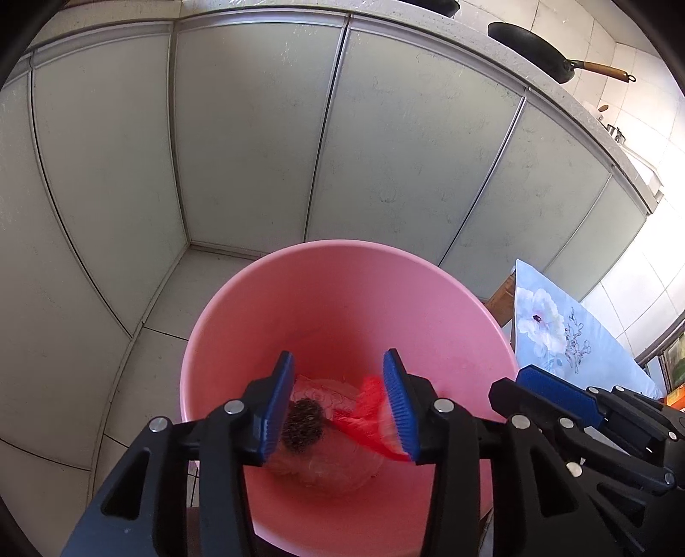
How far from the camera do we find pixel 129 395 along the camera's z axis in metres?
0.454

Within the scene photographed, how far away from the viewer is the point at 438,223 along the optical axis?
63.5cm

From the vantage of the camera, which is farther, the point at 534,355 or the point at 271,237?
the point at 271,237

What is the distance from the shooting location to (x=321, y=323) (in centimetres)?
26.7

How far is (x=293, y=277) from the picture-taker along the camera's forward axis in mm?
207

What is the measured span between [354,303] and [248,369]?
0.115 m

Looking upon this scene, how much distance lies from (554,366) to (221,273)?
80.4 cm

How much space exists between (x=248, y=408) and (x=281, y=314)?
6.03 inches

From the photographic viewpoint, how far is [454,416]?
0.228ft

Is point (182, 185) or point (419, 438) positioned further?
point (182, 185)

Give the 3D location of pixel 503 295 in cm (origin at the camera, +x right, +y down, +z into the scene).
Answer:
(19.8, 0.5, 27.7)

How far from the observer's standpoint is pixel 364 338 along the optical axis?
28.2 centimetres

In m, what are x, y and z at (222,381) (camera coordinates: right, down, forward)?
(-0.078, 0.060, 0.155)

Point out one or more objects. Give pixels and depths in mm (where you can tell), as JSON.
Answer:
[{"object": "black pan", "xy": [534, 51]}, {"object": "pink bucket", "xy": [342, 300], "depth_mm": 248}, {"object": "red plastic wrapper", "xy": [368, 411]}]

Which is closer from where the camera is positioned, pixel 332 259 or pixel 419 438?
pixel 419 438

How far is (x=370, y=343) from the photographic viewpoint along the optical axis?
28.4 cm

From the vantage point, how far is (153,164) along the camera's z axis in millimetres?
442

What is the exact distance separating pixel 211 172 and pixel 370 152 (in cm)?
39.2
